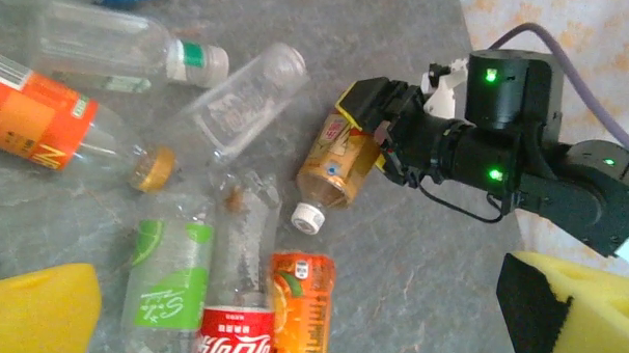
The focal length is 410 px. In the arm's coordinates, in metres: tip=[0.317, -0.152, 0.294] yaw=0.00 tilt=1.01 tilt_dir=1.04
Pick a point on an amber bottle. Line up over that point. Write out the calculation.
Amber bottle: at (329, 163)
Where the gripper would land: (64, 278)
Gap right in the image ≈ 0.214 m
Gap up in the image ≈ 0.110 m
Image right, in the arm's axes = (cos(yaw), sin(yaw)) = (cos(0.00), sin(0.00)) = (1.000, 0.000)
Image up, in the arm's axes = (-sin(yaw), cos(yaw)) = (0.000, 1.000)
Move = gap right * image right + gap up * image up = 0.214 * (1.000, 0.000) + 0.110 * (0.000, 1.000) = (0.214, 0.110) m
New position = tip + move = (0.317, -0.152) + (0.214, 0.110) = (0.531, -0.042) m
Distance to move = sqrt(0.214^2 + 0.110^2) = 0.241 m
Already lined up (within 0.02 m)? 0.241 >= 0.02, so no
